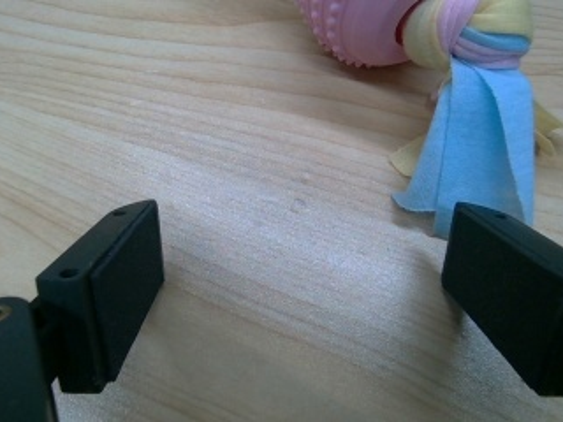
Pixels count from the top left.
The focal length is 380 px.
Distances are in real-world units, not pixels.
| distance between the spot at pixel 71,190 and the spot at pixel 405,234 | 0.10 m. |
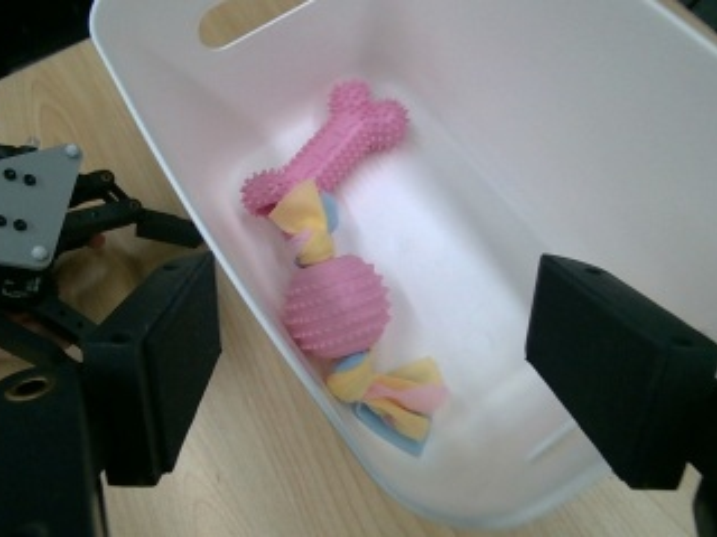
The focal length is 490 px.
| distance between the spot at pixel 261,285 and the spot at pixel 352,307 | 0.07 m. |
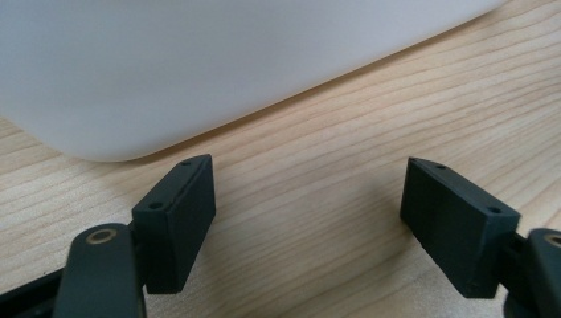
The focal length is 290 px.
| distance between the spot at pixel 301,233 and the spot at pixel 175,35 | 0.08 m. |
